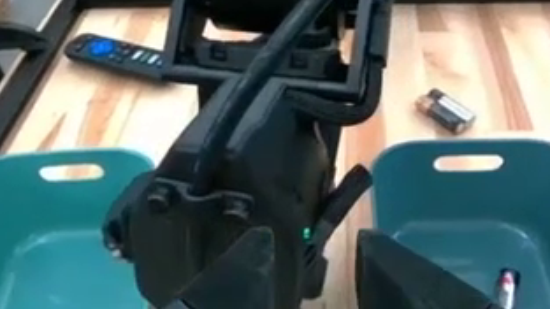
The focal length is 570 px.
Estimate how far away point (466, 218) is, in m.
0.432
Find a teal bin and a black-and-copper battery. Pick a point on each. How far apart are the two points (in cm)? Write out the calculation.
Teal bin: pixel (16, 292), depth ≈ 42.2 cm
Black-and-copper battery: pixel (438, 106), depth ≈ 52.0 cm
Gap across the image ≈ 37.3 cm
Depth gap = 52.0 - 42.2 = 9.8 cm
Straight-line distance = √(gap across the image² + depth gap²) = √(37.3² + 9.8²) = 38.6 cm
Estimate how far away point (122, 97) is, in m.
0.583
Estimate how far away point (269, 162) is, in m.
0.186
